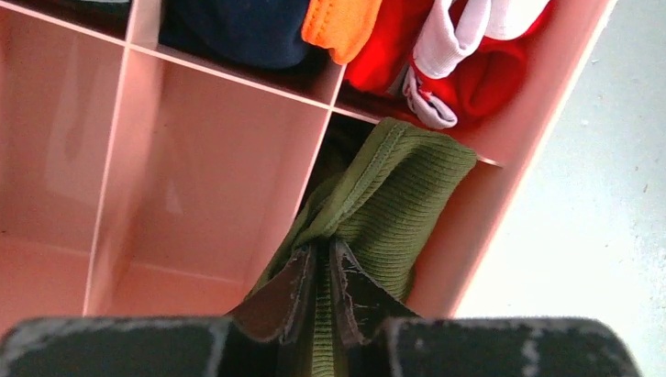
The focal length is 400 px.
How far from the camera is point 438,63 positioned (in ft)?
0.38

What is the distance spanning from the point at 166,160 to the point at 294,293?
0.12m

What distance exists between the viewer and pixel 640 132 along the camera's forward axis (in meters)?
0.23

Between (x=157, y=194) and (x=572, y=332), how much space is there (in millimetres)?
184

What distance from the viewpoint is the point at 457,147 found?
126 mm

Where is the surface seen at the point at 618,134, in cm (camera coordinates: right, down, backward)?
(16.6, -3.1, -23.1)

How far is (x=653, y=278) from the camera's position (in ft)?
0.92

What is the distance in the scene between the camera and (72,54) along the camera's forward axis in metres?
0.16

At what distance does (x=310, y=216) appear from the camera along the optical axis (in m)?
0.13

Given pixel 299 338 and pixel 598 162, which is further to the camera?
pixel 598 162

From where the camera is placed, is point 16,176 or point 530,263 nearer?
point 16,176

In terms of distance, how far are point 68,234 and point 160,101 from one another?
0.08m

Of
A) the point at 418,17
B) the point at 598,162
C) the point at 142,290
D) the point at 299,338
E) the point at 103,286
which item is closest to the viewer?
the point at 299,338

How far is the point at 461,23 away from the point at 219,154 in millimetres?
119

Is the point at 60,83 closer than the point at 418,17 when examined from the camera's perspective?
No

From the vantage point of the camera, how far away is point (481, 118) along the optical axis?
135mm

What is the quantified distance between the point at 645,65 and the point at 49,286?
1.044 feet

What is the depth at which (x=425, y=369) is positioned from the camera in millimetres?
32

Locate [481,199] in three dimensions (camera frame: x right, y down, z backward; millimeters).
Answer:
(50, 4, -135)

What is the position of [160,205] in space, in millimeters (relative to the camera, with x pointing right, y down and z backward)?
(-83, 8, -187)

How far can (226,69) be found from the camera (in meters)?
0.13

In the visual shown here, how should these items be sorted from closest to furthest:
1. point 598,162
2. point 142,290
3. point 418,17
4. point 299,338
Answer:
point 299,338 < point 418,17 < point 142,290 < point 598,162
